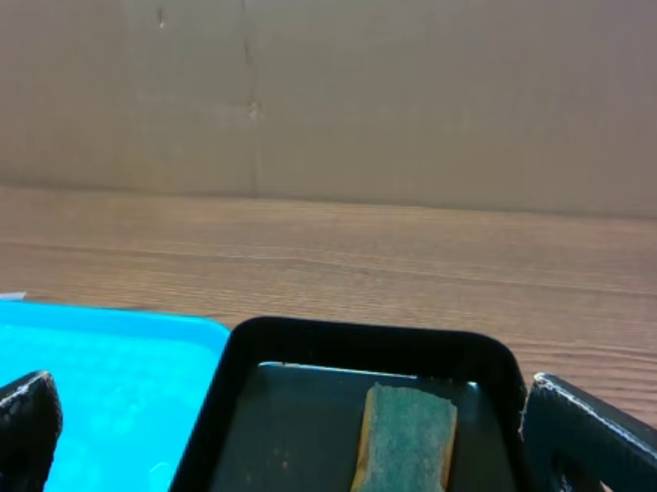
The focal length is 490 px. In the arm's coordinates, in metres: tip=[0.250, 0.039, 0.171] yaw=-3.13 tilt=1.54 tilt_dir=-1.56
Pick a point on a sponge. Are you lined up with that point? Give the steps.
Sponge: pixel (404, 431)
Where the gripper would land, going straight down: below the image
Offset right in the image ≈ 0.062 m
Offset up in the image ≈ 0.123 m
Image right, in the arm's axes = (cos(yaw), sin(yaw)) = (cos(-3.13), sin(-3.13)) = (-1.000, -0.012)
Image up, in the arm's axes = (-sin(yaw), cos(yaw)) = (0.012, -1.000)
Move = offset right × image right + offset up × image up = 0.062 × (-1.000, -0.012) + 0.123 × (0.012, -1.000) = (-0.061, -0.124) m
New position = tip + move = (0.250, 0.039) + (-0.061, -0.124) = (0.189, -0.085) m
Length of the move = √((-0.061)² + (-0.124)²) = 0.138 m
Lined up (within 0.02 m)? 0.138 ≥ 0.02, so no
